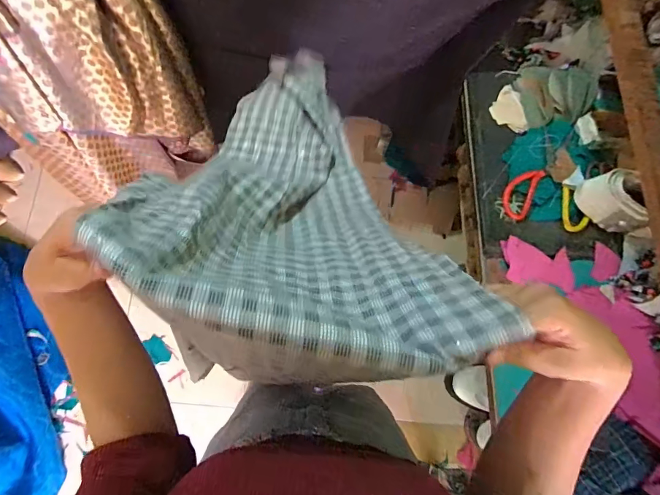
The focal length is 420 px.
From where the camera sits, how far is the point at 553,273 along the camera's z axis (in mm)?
784

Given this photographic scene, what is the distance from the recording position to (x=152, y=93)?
88.6 centimetres

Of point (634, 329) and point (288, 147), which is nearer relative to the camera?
point (288, 147)

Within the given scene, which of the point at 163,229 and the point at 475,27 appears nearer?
the point at 163,229

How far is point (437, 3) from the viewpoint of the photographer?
0.861 m

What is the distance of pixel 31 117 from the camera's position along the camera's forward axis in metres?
0.766

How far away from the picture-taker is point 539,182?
81.4cm

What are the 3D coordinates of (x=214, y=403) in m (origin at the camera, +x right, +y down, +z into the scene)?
(-0.355, 0.475, 1.248)

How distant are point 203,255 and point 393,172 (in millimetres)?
1201

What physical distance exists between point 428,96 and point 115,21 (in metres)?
0.679

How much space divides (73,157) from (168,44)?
34.7 cm

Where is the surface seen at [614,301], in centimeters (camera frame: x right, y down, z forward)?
(50.5, 9.7, 78.2)

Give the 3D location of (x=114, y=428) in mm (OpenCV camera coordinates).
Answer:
(-192, 161, 358)

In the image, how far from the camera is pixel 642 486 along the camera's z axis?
67.0 centimetres

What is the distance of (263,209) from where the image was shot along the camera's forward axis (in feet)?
1.736

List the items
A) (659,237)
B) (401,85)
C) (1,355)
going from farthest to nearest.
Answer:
(1,355)
(401,85)
(659,237)

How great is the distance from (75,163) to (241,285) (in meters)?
0.847

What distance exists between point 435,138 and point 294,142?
49.9 centimetres

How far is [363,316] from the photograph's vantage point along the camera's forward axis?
341 mm

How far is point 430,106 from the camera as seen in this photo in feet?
3.328

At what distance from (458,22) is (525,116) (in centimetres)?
23.5

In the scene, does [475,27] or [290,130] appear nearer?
[290,130]

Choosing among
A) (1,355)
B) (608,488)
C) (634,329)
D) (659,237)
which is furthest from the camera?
(1,355)
